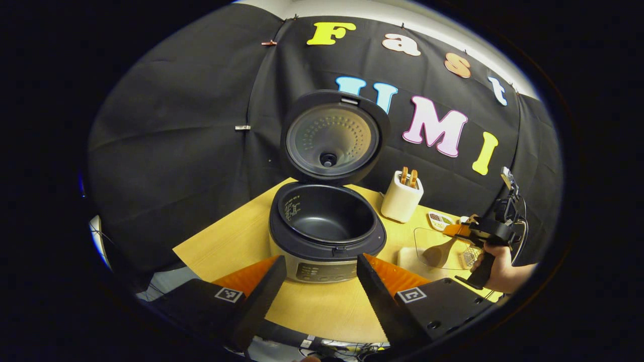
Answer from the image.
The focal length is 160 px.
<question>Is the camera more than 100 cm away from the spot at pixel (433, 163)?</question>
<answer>No.</answer>
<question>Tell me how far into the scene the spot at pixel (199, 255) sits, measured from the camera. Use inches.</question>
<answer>Approximately 10.0 in.</answer>
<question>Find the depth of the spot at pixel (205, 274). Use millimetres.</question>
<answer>Approximately 214 mm.</answer>
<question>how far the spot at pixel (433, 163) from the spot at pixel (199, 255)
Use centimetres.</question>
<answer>About 100.7 cm, straight-line.</answer>
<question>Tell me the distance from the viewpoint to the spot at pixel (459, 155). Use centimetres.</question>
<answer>Its depth is about 61.0 cm.</answer>
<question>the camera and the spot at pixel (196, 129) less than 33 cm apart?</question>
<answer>No.</answer>
